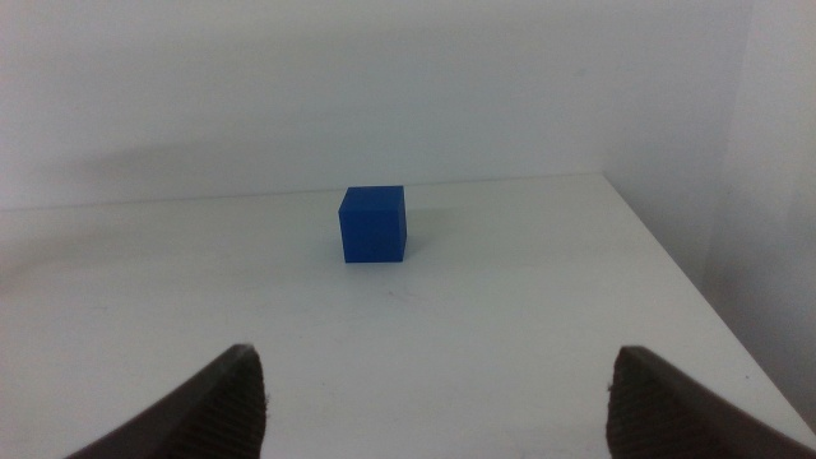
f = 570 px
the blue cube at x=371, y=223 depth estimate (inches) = 18.7
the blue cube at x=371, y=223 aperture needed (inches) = 2.2
